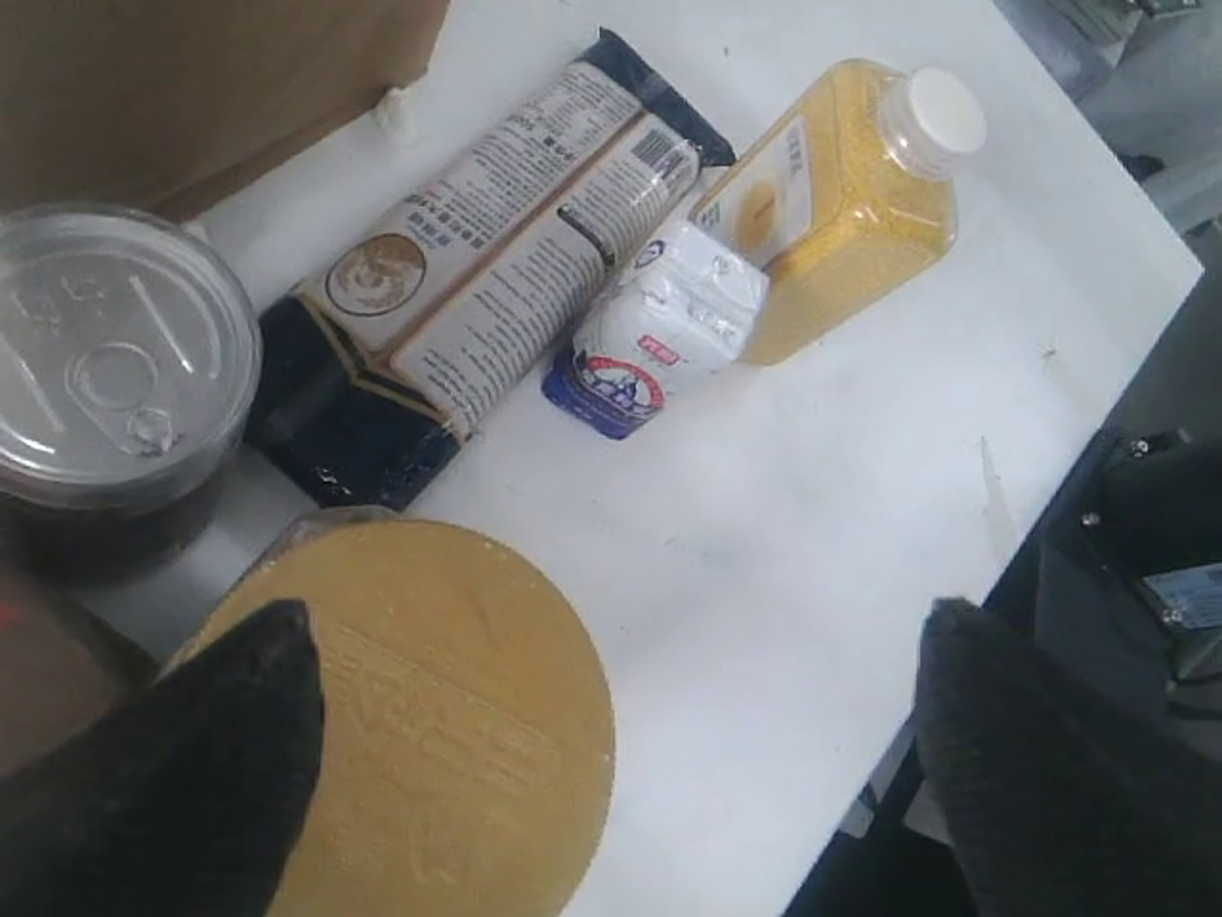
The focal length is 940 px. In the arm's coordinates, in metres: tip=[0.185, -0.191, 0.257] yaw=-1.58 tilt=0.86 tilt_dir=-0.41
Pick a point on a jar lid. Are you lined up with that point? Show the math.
Jar lid: pixel (438, 707)
Spot straight below the gripper: (437, 730)
Gap right in the image: about -0.001 m
Gap up in the image: about 0.004 m
Image right, in the arm's axes = (cos(yaw), sin(yaw)) = (cos(-1.58), sin(-1.58)) = (-0.009, -1.000)
Image up, in the arm's axes = (-sin(yaw), cos(yaw)) = (1.000, -0.009)
Move = gap right * image right + gap up * image up = -0.001 * (-0.009, -1.000) + 0.004 * (1.000, -0.009) = (0.004, 0.001) m
Goal = tip + move = (0.185, -0.191) + (0.004, 0.001) = (0.189, -0.190) m
Distance to move = sqrt(0.004^2 + 0.001^2) = 0.004 m
Lined up (within 0.02 m)? 0.004 < 0.02, so yes
